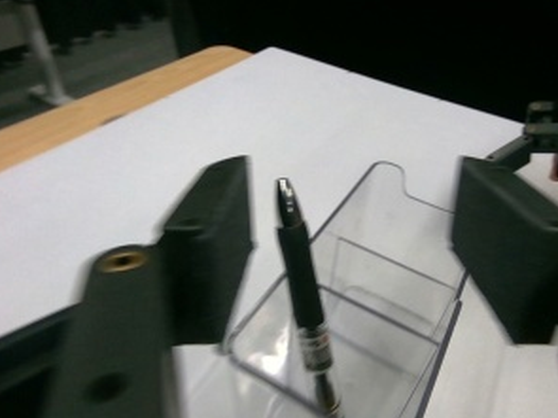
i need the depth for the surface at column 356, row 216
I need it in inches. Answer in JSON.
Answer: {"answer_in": 7.7}
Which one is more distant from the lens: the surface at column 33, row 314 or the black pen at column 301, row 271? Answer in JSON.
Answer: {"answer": "surface at column 33, row 314"}
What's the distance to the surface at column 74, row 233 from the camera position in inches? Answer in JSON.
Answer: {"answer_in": 12.2}
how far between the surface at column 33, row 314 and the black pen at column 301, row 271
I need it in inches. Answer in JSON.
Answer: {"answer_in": 7.6}
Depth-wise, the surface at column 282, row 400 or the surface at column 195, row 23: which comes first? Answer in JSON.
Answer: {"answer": "surface at column 282, row 400"}
